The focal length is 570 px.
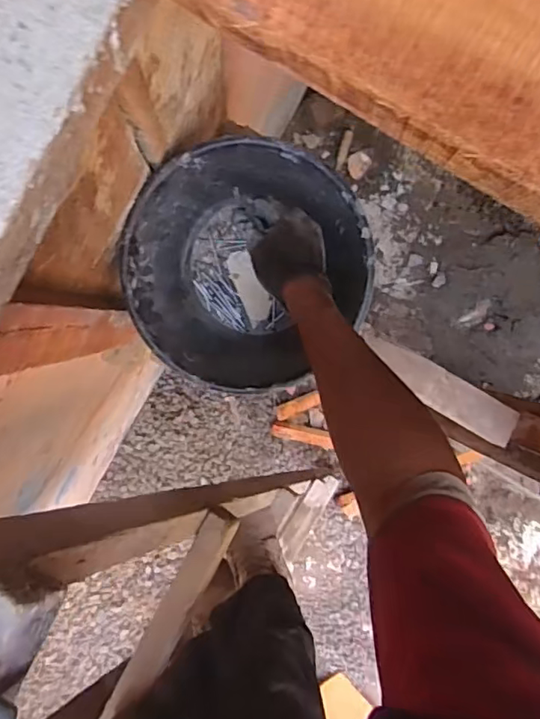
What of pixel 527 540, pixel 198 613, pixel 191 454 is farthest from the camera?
pixel 527 540

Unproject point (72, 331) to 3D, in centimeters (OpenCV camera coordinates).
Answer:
(-17.5, -2.5, 50.9)

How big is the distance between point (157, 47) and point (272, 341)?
44.6 cm

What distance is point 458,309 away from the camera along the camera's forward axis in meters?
2.31

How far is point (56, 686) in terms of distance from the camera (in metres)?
1.92

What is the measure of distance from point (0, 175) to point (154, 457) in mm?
1902

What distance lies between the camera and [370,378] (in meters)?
0.52

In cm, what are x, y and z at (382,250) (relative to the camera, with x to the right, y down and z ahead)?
(44.8, -43.6, 227.7)

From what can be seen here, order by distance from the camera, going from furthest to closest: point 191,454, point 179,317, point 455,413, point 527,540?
point 527,540
point 191,454
point 455,413
point 179,317

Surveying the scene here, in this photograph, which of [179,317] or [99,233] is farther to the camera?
[179,317]

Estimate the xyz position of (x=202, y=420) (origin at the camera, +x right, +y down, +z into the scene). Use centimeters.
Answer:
(-25.4, 22.9, 215.1)

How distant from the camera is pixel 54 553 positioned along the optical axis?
0.44m

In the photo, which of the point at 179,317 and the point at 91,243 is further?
the point at 179,317

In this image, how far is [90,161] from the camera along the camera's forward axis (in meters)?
0.46

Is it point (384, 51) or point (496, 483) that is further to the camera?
point (496, 483)

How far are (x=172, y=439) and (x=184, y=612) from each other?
137.1cm

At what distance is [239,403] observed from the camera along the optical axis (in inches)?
88.92

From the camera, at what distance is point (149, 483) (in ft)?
6.62

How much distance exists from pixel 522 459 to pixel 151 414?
1500 mm

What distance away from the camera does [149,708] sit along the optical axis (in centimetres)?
72.3

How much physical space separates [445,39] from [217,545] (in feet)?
2.24

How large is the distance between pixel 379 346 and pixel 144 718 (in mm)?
573

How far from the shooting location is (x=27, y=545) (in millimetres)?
416
